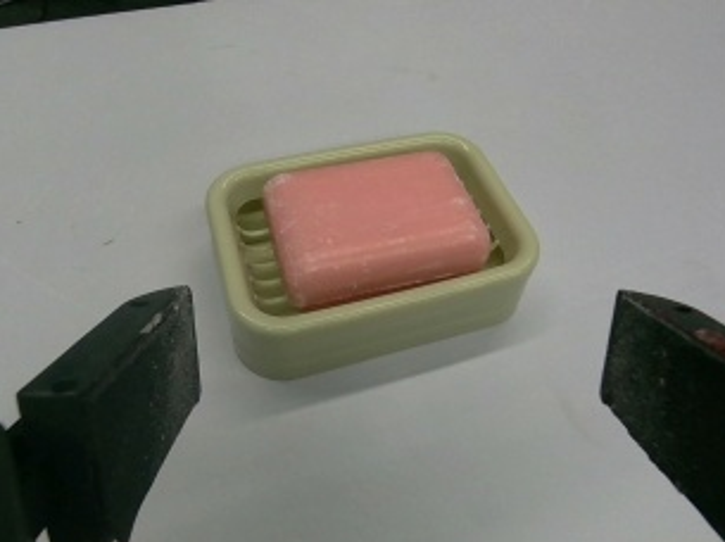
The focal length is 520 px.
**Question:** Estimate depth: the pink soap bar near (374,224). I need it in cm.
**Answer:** ~18.6 centimetres.

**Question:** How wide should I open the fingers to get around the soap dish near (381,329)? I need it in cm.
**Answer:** ~12.0 centimetres.

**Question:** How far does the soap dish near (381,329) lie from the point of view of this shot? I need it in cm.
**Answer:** ~18.9 centimetres.

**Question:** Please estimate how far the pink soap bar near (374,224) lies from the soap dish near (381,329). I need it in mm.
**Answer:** ~38 millimetres.

